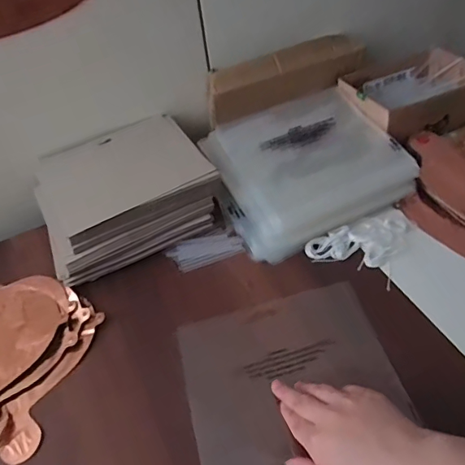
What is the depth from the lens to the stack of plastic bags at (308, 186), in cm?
61.2
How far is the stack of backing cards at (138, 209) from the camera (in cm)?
59.4
